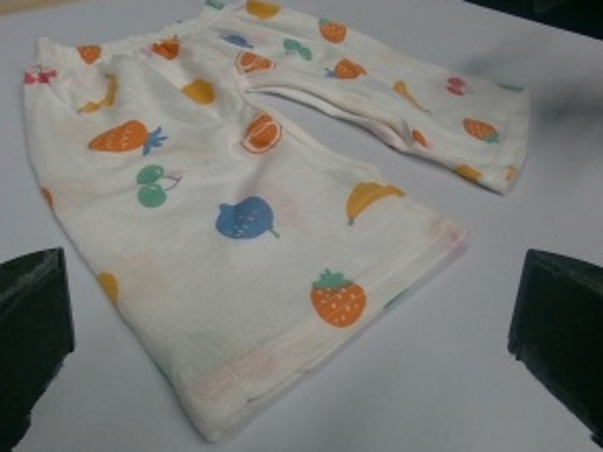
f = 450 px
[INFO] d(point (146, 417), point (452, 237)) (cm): 17
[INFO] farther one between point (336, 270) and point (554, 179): point (554, 179)
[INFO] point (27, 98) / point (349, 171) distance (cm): 20
